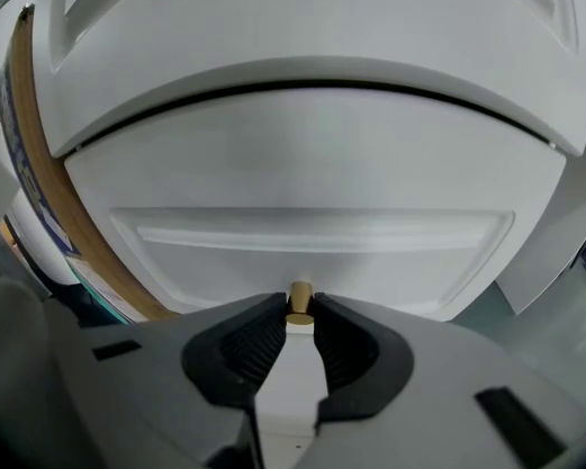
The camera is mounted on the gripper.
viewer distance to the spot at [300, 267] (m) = 0.099
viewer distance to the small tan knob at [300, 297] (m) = 0.115
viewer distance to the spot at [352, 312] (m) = 0.083
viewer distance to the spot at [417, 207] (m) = 0.065
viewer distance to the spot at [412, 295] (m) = 0.118
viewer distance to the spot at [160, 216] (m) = 0.086
